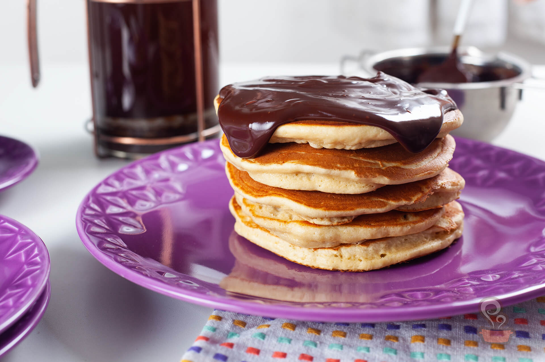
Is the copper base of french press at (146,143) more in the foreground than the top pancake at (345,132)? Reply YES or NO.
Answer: NO.
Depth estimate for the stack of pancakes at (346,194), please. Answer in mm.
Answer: Its depth is about 411 mm.
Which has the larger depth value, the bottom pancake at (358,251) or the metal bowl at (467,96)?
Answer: The metal bowl, by depth.
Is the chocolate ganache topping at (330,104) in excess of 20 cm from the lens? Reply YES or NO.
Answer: YES.
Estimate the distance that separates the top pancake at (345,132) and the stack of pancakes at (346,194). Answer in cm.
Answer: Best guess: 3.8 cm.
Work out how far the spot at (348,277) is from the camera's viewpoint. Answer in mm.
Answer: About 403 mm.
